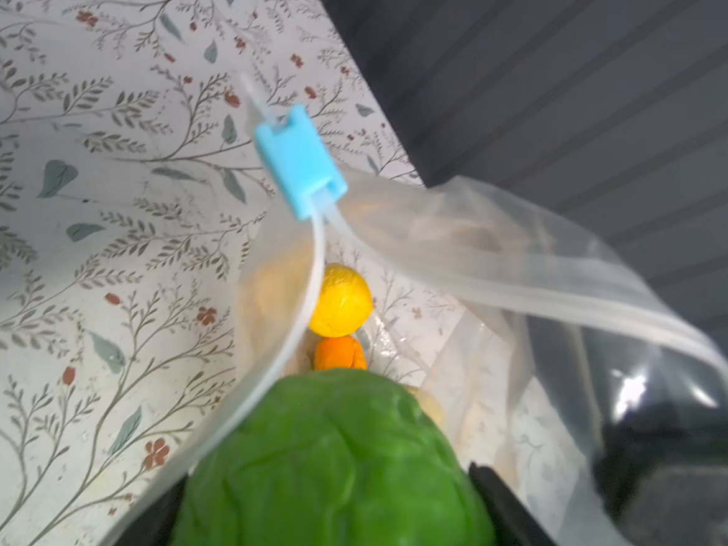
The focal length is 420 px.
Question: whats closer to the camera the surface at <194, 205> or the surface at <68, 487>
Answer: The surface at <68, 487>.

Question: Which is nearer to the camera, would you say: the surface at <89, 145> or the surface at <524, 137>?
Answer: The surface at <89, 145>.

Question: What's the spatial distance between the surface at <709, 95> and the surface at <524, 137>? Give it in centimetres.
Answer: 16.7 centimeters.

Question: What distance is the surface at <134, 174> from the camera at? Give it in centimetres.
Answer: 30.0 centimeters.

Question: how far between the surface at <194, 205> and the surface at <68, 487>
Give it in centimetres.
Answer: 19.4 centimeters.

